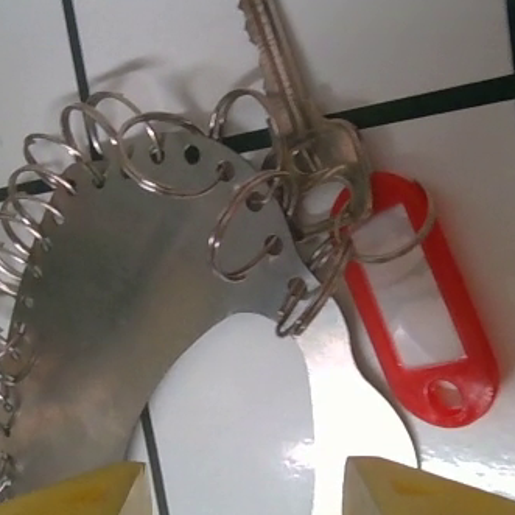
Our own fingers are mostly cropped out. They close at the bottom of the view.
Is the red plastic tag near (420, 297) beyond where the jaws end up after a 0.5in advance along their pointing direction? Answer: yes
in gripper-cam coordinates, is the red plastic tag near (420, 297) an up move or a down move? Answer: up
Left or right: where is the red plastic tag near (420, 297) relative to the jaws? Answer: right
